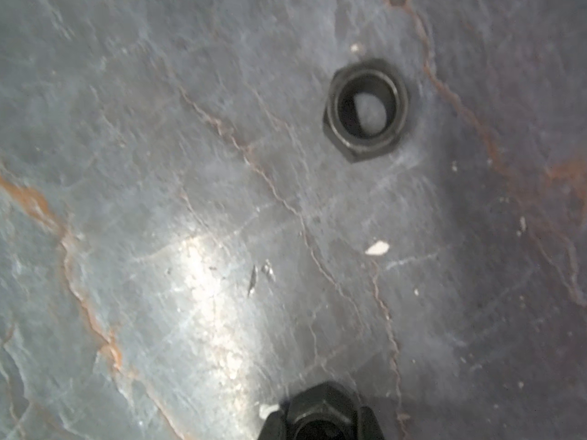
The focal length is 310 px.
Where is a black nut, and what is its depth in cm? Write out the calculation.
Position in the image: (369, 77)
Edge pixels: (323, 120), (408, 99)
Span in the image = √((408 − 323)² + (120 − 99)²) = 88 px
Physical span ≈ 2.2 cm
Distance = focal length × physical span ÷ span in the image = 310 × 2.2 ÷ 88 = 7.8 cm
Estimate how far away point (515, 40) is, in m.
0.085
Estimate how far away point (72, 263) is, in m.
0.097
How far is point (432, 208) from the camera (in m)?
0.091
